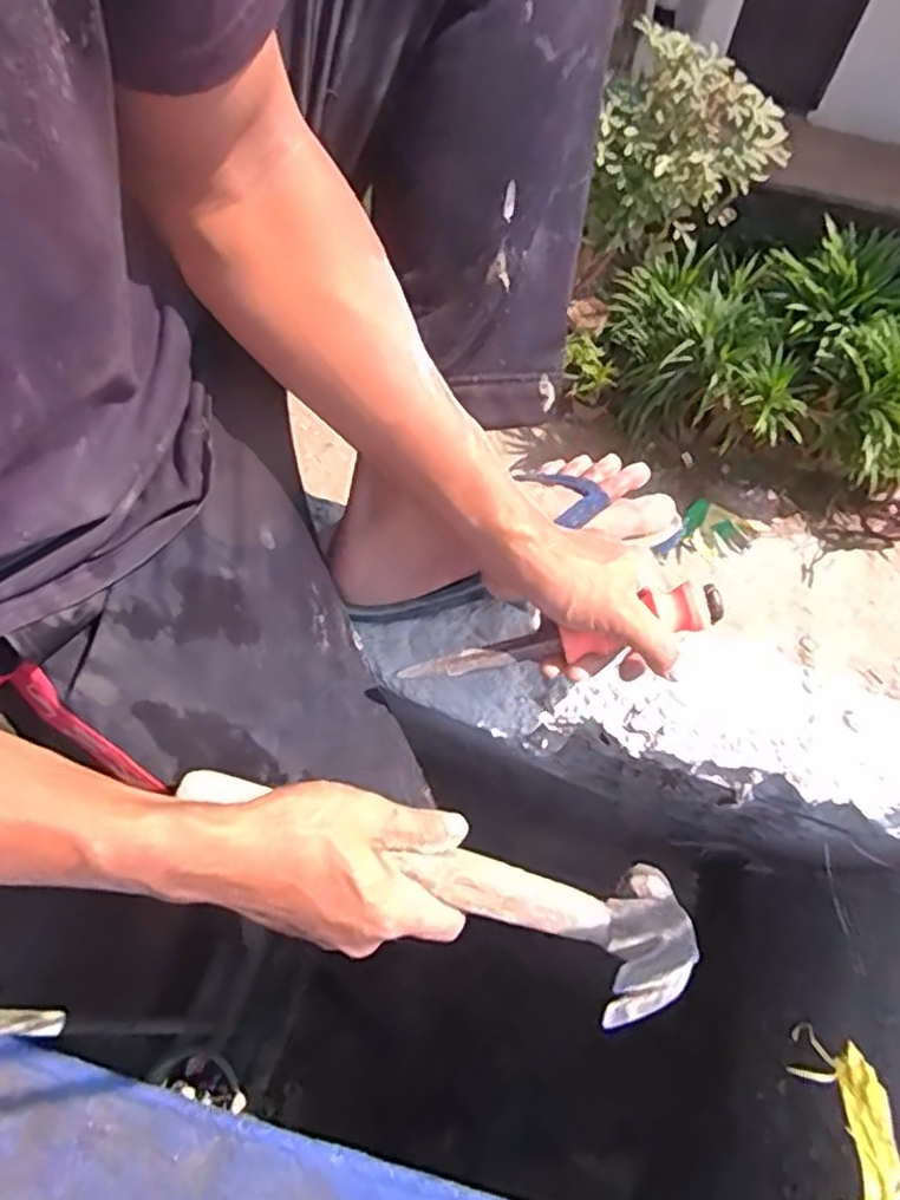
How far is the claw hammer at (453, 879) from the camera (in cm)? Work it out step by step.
Opposite edges: (196, 770), (652, 1014)
True size parallel to the image plane ≈ 27.4 cm
Apparent size = √((652 - 196)² + (1014 - 770)²) = 517 px
Focal length ≈ 760 px
Distance = focal length · true size / apparent size = 760 · 27.4 / 517 = 40.3 cm
